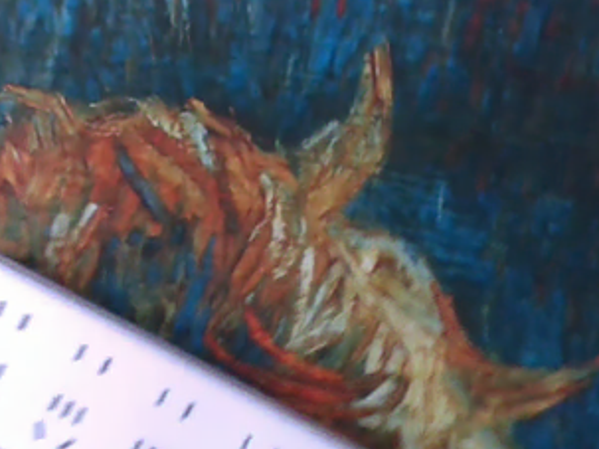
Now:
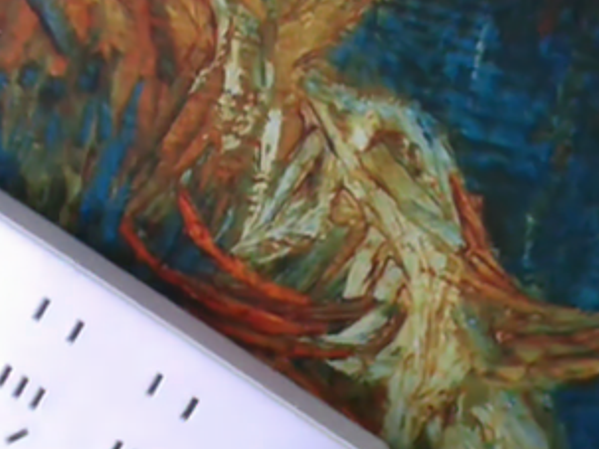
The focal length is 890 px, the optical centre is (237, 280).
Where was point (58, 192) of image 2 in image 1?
[158, 315]
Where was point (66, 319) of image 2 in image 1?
[181, 402]
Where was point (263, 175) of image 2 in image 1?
[304, 292]
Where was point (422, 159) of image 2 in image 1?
[410, 274]
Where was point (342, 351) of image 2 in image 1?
[368, 411]
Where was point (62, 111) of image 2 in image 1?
[159, 260]
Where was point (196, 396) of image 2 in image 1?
[277, 448]
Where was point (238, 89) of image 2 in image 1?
[282, 237]
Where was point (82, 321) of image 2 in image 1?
[192, 402]
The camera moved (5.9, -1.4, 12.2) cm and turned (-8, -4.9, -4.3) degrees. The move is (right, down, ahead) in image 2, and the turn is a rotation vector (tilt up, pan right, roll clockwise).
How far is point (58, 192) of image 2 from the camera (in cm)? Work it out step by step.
Match in image 1: (158, 315)
Lens distortion: small
With the camera's turn undone = (158, 315) rotated by (8, 4.9, 4.3) degrees = (236, 187)
Parallax in x = 236 − 58 = 178 px
Pixels from centre = 236 − 237 = -1 px
Depth = (focal length × move right − pixels from centre × move ahead) / parallax = (890 × 5.9 − (-1) × 12.2) / 178 = (5251 − (-12.2)) / 178 = 5263.2 / 178 = 29.6 cm
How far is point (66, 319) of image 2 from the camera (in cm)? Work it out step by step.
Match in image 1: (181, 402)
Lens distortion: small
With the camera's turn undone = (181, 402) rotated by (8, 4.9, 4.3) degrees = (253, 275)
Parallax in x = 253 − 66 = 187 px
Pixels from centre = 253 − 237 = 16 px
Depth = (focal length × move right − pixels from centre × move ahead) / parallax = (890 × 5.9 − 16 × 12.2) / 187 = (5251 − 195.2) / 187 = 5055.8 / 187 = 27.0 cm
